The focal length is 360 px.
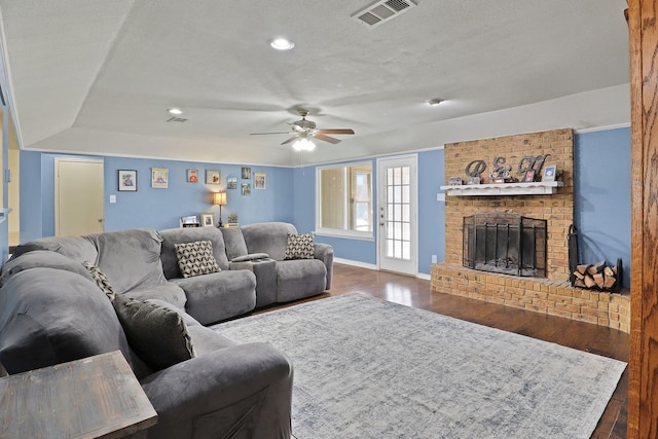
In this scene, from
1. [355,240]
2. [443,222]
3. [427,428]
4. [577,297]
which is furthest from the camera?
[355,240]

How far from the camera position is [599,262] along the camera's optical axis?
402 cm

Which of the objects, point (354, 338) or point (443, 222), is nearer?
point (354, 338)

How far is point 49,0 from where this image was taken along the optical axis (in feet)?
5.60

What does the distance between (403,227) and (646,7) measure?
548 cm

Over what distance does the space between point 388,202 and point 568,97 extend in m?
3.08

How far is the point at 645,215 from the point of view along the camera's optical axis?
81 centimetres

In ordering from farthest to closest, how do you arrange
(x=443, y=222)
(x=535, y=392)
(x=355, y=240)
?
1. (x=355, y=240)
2. (x=443, y=222)
3. (x=535, y=392)

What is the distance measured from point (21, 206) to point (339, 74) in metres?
5.15

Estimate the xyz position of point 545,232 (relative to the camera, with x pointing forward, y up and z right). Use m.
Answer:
(4.38, -0.16, 2.61)

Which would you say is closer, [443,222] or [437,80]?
[437,80]

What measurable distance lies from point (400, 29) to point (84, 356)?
8.15 feet

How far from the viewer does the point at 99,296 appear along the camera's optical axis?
157 centimetres

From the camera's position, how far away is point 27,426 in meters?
0.75

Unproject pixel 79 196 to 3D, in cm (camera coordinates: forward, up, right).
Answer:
(612, 38, -421)

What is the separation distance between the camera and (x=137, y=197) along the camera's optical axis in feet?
20.8

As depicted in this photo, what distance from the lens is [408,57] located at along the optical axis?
114 inches

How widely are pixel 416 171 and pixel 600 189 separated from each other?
249 centimetres

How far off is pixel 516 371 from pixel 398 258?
12.2 feet

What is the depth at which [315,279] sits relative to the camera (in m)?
4.66

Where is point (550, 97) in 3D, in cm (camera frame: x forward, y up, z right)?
(399, 135, 244)

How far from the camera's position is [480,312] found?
408cm

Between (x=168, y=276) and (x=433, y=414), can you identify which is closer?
(x=433, y=414)
